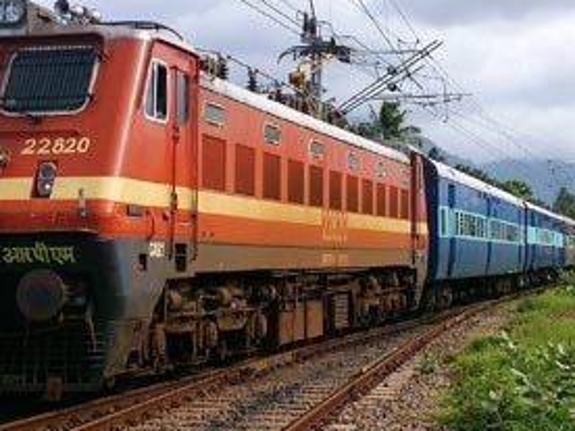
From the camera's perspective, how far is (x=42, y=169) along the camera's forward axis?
34.2 ft

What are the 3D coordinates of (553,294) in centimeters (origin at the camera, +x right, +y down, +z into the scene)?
(641, 191, 2940)

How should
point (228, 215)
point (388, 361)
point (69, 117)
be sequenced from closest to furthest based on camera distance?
point (69, 117) → point (228, 215) → point (388, 361)

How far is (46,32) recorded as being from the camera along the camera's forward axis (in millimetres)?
11130

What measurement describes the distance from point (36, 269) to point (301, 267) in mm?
6073

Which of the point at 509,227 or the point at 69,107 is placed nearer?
the point at 69,107

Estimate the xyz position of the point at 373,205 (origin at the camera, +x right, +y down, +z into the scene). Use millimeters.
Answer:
(1444, -176, 20230)

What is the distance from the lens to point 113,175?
10327mm

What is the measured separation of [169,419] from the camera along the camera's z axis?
10.8 metres

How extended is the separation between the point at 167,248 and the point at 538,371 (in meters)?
3.68

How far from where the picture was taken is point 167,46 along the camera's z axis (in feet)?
37.7

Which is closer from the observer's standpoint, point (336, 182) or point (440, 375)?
point (440, 375)

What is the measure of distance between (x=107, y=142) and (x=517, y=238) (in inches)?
1181

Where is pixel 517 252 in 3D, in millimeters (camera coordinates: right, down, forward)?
(7376, 1199, 38972)

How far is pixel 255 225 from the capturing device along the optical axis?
14007 mm

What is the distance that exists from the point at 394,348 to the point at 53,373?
812cm

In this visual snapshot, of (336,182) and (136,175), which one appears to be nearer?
(136,175)

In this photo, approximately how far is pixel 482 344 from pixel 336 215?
2957mm

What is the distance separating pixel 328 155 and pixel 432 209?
28.4 ft

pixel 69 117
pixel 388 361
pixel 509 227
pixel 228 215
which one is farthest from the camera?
pixel 509 227

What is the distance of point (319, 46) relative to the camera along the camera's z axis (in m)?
27.8

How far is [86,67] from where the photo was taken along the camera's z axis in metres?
10.9

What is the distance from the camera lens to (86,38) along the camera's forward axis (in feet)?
36.0
